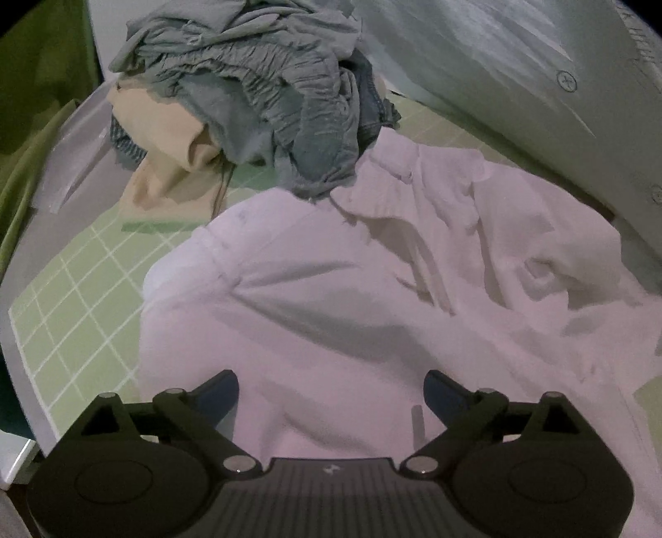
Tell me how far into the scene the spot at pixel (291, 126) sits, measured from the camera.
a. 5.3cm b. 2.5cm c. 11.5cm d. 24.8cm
d. 24.8cm
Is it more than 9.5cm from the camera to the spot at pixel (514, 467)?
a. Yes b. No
b. No
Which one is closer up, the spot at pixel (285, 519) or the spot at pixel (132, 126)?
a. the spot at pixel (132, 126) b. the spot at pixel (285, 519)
b. the spot at pixel (285, 519)
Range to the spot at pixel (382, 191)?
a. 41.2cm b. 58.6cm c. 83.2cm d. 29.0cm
d. 29.0cm
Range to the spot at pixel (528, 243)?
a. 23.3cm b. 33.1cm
a. 23.3cm
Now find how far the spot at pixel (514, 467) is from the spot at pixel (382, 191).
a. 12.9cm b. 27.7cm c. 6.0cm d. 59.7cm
b. 27.7cm
